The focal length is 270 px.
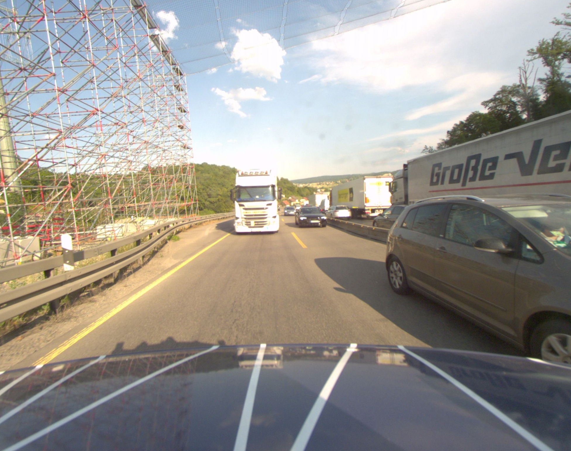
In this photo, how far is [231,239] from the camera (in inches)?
547

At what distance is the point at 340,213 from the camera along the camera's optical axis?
81.9 ft

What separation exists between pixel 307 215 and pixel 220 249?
1002 centimetres

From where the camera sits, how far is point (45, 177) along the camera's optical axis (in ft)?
44.2

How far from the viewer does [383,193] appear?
2450cm

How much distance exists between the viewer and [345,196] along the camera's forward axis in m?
30.8

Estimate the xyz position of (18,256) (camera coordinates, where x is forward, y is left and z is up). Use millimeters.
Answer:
(7932, 8600, -992)

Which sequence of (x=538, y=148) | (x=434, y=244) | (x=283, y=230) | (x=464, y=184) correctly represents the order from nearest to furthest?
(x=434, y=244), (x=538, y=148), (x=464, y=184), (x=283, y=230)

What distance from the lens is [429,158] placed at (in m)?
14.6

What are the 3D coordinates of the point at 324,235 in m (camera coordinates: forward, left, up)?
(14.43, -1.98, -0.53)

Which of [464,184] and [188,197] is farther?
[188,197]

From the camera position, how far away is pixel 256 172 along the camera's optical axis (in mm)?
14865

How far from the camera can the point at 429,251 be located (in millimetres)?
3713

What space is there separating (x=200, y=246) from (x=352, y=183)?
67.0ft

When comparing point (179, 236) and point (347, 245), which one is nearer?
point (347, 245)

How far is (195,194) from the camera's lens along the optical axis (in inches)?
1110

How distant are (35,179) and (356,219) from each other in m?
25.1

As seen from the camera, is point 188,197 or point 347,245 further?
point 188,197

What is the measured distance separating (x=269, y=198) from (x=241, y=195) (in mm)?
1915

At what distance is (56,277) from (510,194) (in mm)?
13089

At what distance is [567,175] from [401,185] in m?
9.78

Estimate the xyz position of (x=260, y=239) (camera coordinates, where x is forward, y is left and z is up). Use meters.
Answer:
(13.55, 1.33, -0.70)

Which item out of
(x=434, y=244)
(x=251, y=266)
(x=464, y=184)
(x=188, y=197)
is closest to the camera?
(x=434, y=244)
